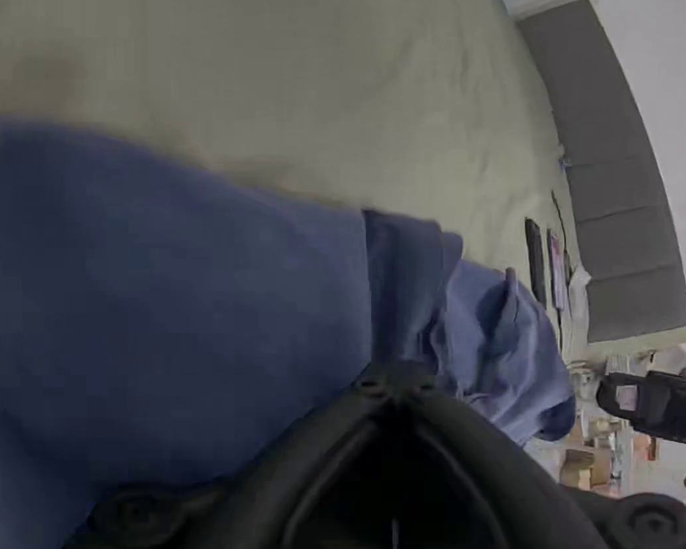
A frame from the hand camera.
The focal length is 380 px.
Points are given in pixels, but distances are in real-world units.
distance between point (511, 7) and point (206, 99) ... 1429 millimeters.
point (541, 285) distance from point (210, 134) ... 559 millimeters.
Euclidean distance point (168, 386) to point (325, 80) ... 164 millimeters.
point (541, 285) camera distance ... 543 millimeters.
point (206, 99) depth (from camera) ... 125 millimeters.
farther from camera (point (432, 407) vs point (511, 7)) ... Point (511, 7).
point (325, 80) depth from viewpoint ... 182 millimeters.
